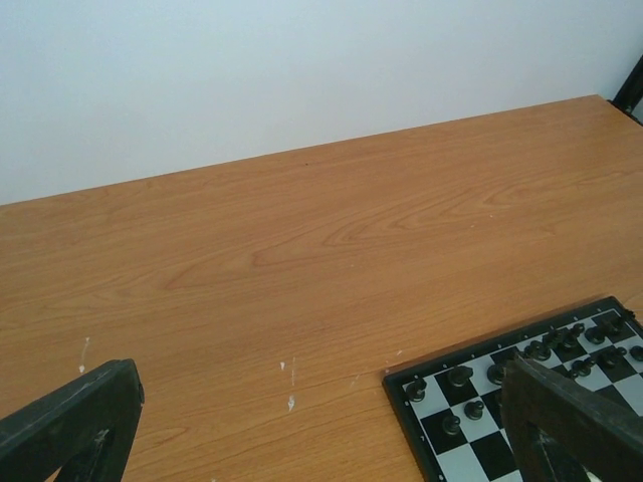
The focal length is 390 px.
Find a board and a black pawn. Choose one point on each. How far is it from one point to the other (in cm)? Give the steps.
Board: at (476, 454), depth ~ 33.3 cm
Black pawn: at (458, 376), depth ~ 36.8 cm
Difference in the image plane ~ 5.6 cm
Depth difference = 36.8 - 33.3 = 3.5 cm
Total distance = sqrt(difference in the image plane**2 + depth difference**2) = sqrt(5.6**2 + 3.5**2) = 6.6 cm
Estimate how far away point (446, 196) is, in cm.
55.6
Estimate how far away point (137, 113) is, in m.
0.509
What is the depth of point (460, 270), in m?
0.475
